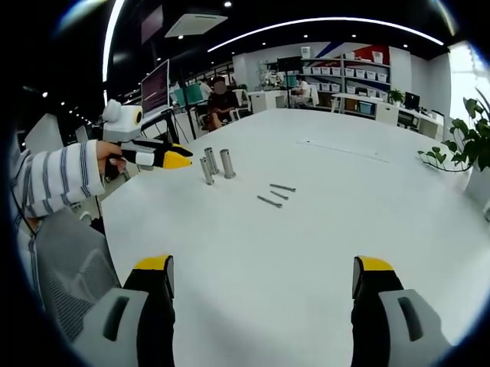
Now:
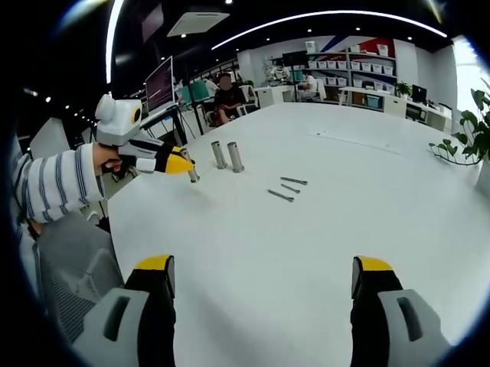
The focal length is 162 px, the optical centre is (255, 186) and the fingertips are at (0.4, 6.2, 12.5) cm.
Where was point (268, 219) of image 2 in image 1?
[258, 224]
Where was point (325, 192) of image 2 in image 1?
[313, 199]
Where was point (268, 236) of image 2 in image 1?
[258, 240]
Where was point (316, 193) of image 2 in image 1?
[306, 199]
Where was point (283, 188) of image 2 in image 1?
[272, 195]
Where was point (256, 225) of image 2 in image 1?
[246, 229]
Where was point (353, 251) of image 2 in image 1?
[347, 255]
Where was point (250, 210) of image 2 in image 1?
[241, 215]
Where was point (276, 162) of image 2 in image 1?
[267, 168]
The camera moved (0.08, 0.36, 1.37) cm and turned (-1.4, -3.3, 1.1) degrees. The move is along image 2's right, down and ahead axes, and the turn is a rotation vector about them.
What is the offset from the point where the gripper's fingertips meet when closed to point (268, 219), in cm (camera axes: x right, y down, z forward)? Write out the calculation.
Same point in image 1: (258, 224)
Lens distortion: small
Corrected for the turn = (258, 224) rotated by (1.4, 3.3, -1.1) degrees = (268, 220)
Parallax in y = 220 - 219 = 1 px, too small to triangulate
Depth ≈ 22.9 cm
Right of the camera = (x - centre x) * depth / focal length = (268 - 255) * 22.9 / 162 = 1.8 cm
Down from the camera = (y - centre y) * depth / focal length = (219 - 186) * 22.9 / 162 = 4.7 cm
From the fingertips = (right, down, depth) - fingertips = (1.8, 4.7, 22.9) - (0.4, 6.2, 12.5) = (1.4, -1.5, 10.4) cm
Is that point where the fingertips would close? no
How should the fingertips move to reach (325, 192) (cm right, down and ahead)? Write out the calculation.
Same point in image 1: (313, 199)
Lens distortion: small
Corrected for the turn = (313, 199) rotated by (1.4, 3.3, -1.1) degrees = (324, 194)
Parallax in y = 194 - 192 = 2 px, too small to triangulate
Depth ≈ 25.1 cm
Right of the camera ≈ 11.5 cm
Down from the camera ≈ 0.9 cm
From the fingertips = (right, down, depth) - fingertips = (11.5, 0.9, 25.1) - (0.4, 6.2, 12.5) = (11.1, -5.3, 12.6) cm
Is that point where the fingertips would close? no
